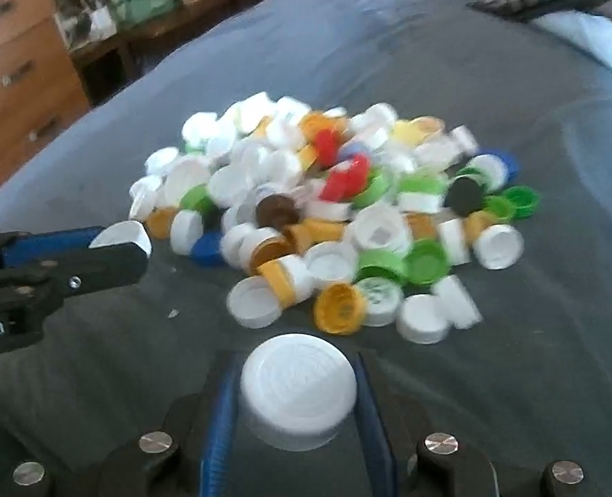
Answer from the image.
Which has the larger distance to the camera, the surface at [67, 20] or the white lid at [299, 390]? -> the surface at [67, 20]
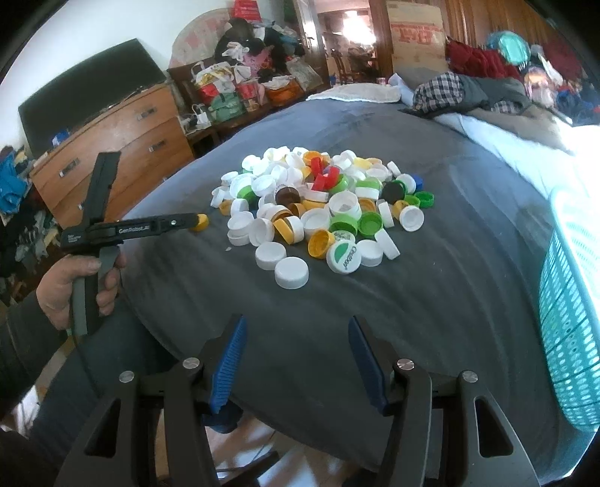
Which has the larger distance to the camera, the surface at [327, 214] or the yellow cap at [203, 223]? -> the yellow cap at [203, 223]
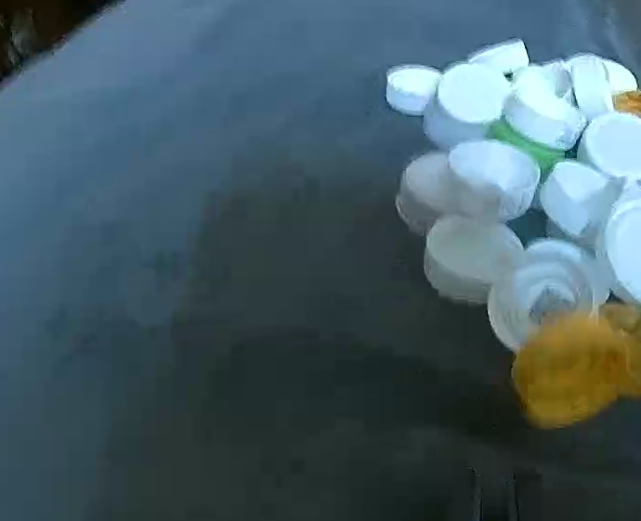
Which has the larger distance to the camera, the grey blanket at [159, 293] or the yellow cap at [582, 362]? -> the grey blanket
